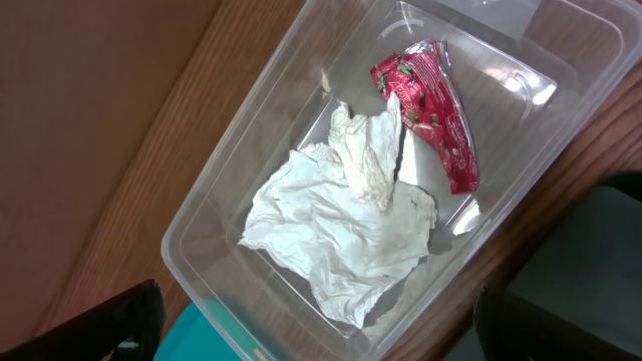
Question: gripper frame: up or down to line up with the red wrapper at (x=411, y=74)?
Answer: In the gripper's own frame, the vertical direction toward the red wrapper at (x=411, y=74) is up.

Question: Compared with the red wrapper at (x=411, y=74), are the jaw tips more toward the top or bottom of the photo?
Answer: The jaw tips are closer to the bottom edge than the red wrapper at (x=411, y=74).

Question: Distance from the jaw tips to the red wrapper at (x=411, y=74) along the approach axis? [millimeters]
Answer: The approach-axis offset between the TCP and the red wrapper at (x=411, y=74) is 223 mm.

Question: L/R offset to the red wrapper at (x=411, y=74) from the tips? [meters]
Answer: The side-to-side move that centers the gripper on the red wrapper at (x=411, y=74) is 0.079 m right.

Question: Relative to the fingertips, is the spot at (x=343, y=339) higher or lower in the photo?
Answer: In the photo, the spot at (x=343, y=339) appears lower than the fingertips.

